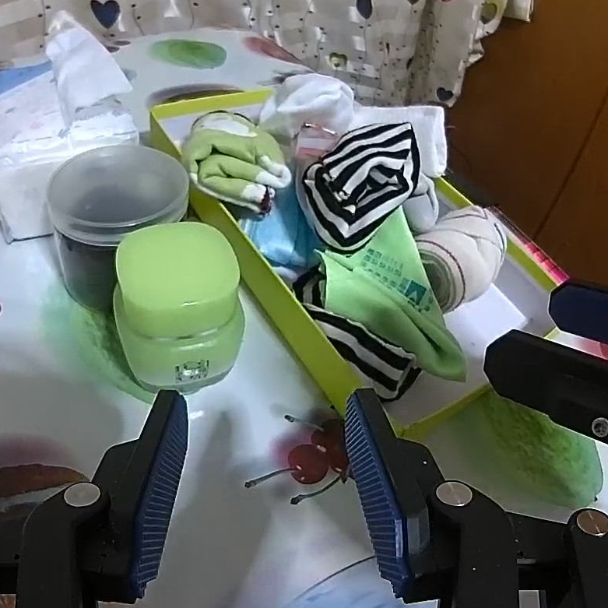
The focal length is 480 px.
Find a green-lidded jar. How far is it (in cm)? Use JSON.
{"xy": [176, 299], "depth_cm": 17.2}
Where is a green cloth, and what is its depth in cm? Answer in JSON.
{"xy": [379, 285], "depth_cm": 21.4}
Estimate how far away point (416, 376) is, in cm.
21.5
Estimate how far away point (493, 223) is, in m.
0.26
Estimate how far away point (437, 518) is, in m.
0.07
